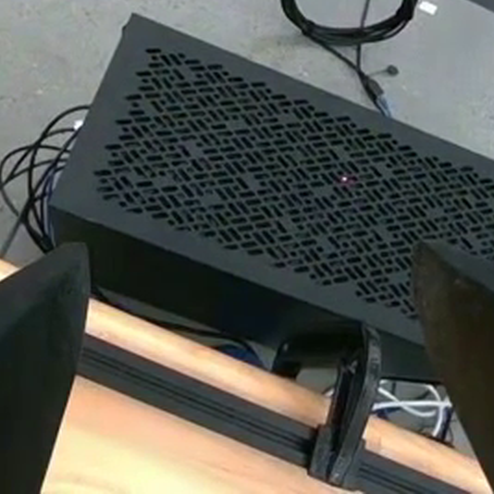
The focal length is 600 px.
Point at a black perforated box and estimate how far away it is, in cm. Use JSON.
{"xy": [252, 197], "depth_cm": 65.3}
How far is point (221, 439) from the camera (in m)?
0.310
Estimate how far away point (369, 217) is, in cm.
67.1
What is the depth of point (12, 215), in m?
1.174
